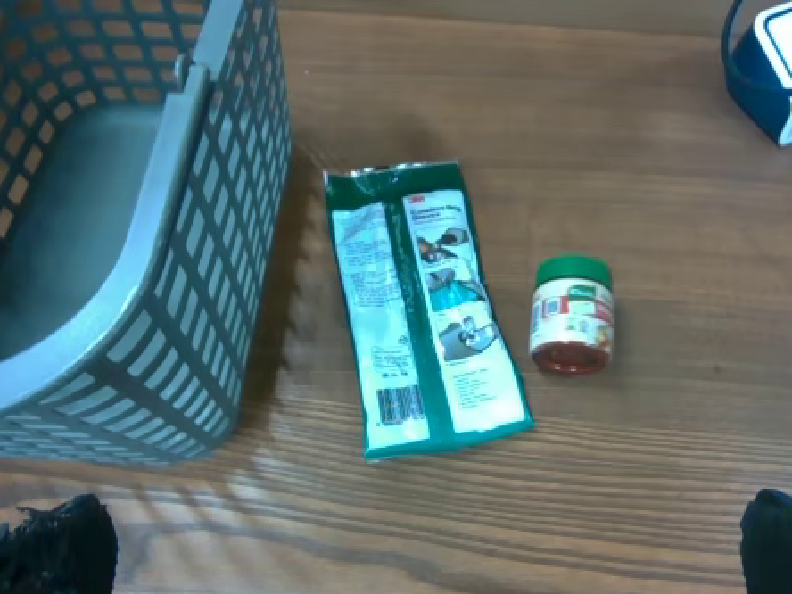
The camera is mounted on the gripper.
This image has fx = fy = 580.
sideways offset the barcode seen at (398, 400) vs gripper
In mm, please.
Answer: left: 35 mm
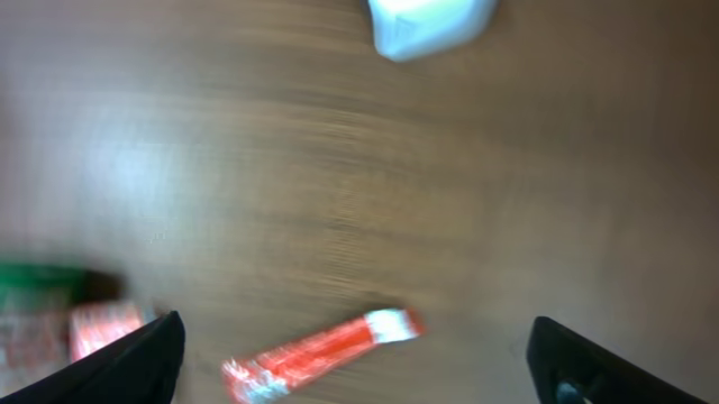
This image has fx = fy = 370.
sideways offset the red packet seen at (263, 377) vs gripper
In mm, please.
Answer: left: 73 mm
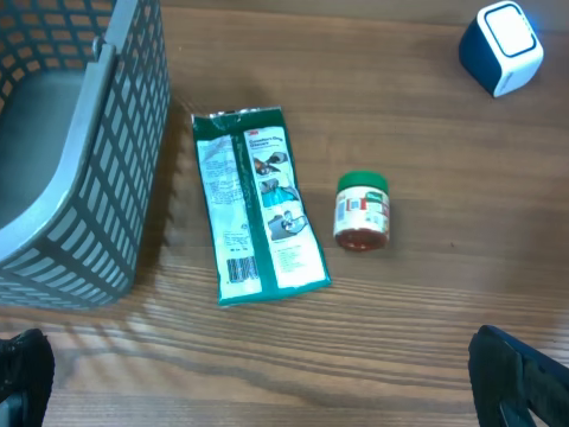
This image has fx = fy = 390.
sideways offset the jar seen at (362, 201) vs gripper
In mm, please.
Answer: right: 109 mm
